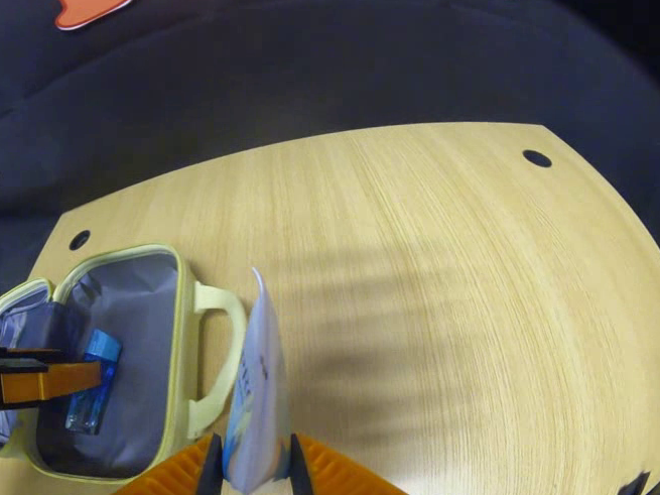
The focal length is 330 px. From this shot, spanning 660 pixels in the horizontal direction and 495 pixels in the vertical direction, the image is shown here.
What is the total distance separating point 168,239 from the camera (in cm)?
44.2

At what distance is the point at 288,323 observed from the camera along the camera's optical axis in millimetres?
325

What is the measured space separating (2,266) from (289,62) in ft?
2.759

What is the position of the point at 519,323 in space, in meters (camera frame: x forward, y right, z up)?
(0.295, 0.207, -0.076)

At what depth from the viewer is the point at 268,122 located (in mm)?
502

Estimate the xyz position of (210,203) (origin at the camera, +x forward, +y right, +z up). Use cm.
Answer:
(48.4, -18.4, 8.4)

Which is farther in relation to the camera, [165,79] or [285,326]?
[165,79]

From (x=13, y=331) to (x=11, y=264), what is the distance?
382 mm

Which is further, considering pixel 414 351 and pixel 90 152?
pixel 90 152

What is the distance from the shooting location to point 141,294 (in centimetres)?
35.6

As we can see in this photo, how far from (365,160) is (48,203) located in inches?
25.07

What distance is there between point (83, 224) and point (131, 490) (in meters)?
0.654

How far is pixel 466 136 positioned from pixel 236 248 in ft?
1.537

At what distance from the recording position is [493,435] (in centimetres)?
22.0

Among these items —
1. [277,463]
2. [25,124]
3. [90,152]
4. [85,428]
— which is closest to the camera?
[277,463]

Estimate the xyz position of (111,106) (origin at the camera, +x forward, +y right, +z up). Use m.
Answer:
(0.378, -0.311, 0.273)

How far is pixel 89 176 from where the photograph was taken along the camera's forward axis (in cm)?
48.3

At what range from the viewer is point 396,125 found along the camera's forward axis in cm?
57.1

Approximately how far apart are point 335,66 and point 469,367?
46.9 centimetres

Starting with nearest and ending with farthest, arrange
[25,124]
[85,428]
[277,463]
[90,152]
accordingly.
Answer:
[277,463] < [85,428] < [25,124] < [90,152]

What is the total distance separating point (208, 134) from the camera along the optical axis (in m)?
0.495

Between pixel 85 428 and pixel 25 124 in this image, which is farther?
pixel 25 124

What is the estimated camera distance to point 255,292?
1.166 ft
